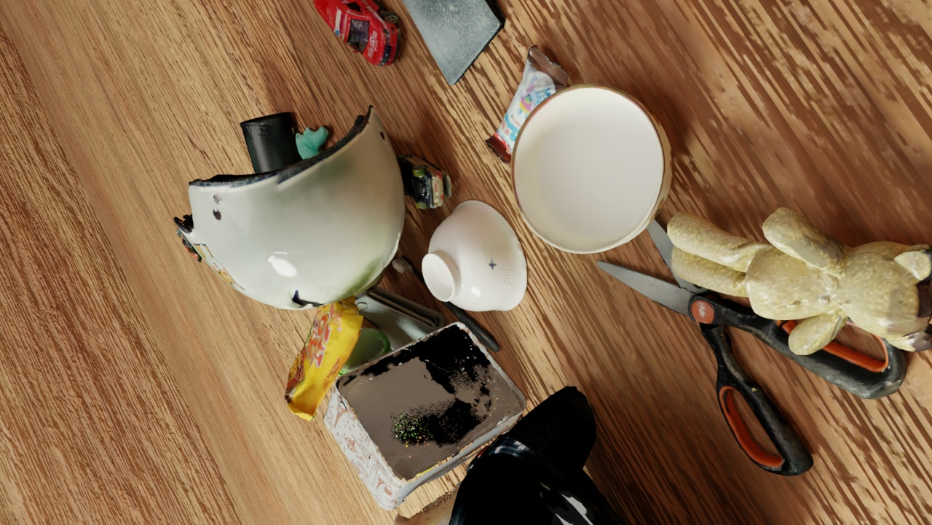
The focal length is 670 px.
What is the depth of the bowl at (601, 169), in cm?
47.0
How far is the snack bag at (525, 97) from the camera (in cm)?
54.2
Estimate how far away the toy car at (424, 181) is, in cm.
68.6
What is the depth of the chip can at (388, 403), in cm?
82.7
